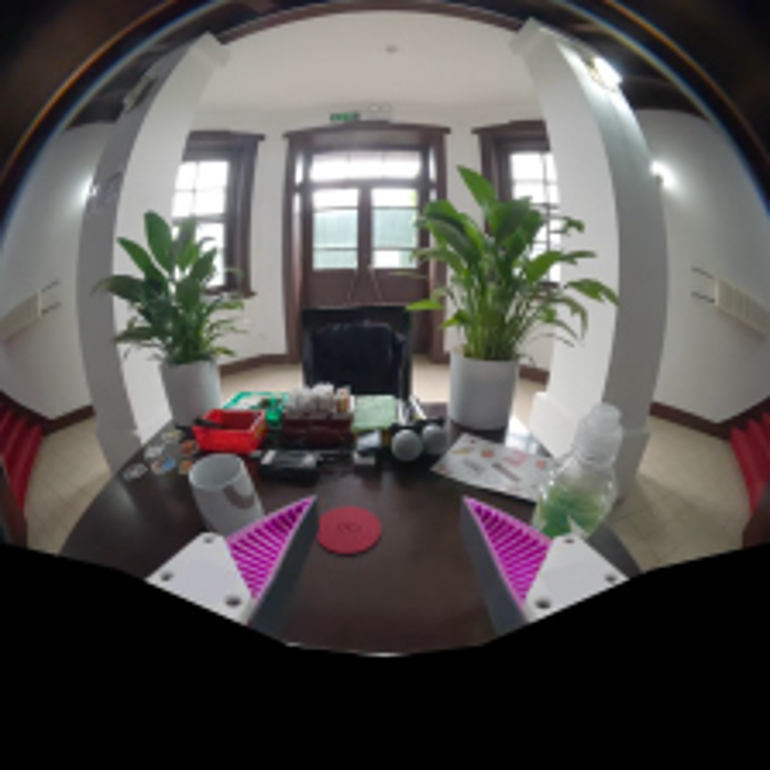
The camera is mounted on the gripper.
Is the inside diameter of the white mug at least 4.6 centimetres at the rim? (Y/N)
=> Y
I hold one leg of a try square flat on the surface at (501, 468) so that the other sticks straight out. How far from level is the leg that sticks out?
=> Roughly 87°
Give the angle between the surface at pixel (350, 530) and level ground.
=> Roughly 1°
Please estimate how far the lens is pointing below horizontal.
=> Roughly 22°
